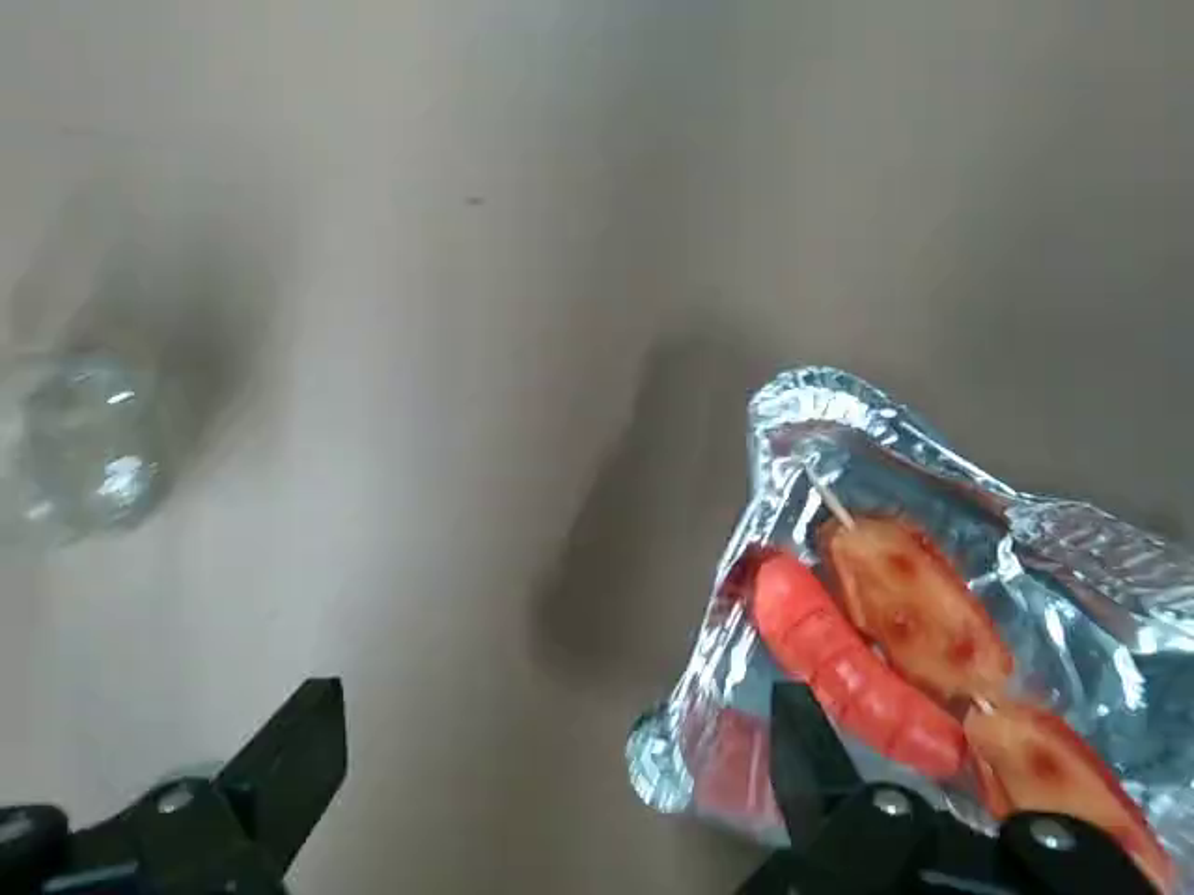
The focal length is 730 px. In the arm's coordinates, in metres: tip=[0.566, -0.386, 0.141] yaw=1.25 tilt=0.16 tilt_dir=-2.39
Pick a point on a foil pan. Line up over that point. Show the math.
Foil pan: at (1088, 595)
Spot straight below the gripper: (633, 566)
Error right in the image ≈ 0.166 m
Error up in the image ≈ -0.005 m
Image right, in the arm's axes = (cos(yaw), sin(yaw)) = (cos(1.25), sin(1.25)) = (0.315, 0.949)
Image up, in the arm's axes = (-sin(yaw), cos(yaw)) = (-0.949, 0.315)
Move = error right · image right + error up · image up = 0.166 · (0.315, 0.949) + (-0.005) · (-0.949, 0.315) = (0.057, 0.156) m
Goal = tip + move = (0.566, -0.386) + (0.057, 0.156) = (0.623, -0.230) m
Length of the move = √(0.057² + 0.156²) = 0.166 m
Lined up to begin with (within 0.02 m)? 0.166 ≥ 0.02, so no
